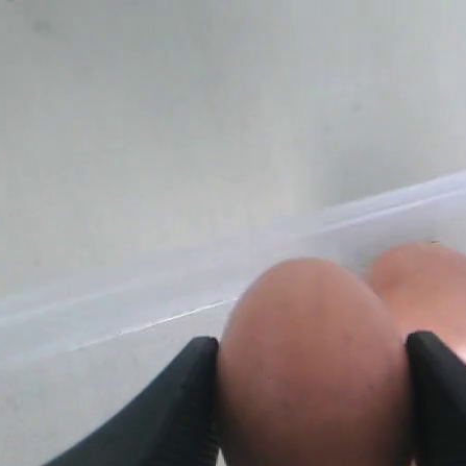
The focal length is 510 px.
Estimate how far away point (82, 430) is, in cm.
17.9
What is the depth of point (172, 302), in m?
0.195
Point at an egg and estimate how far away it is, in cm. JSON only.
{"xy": [314, 417], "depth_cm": 8.7}
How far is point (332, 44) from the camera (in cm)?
23.6
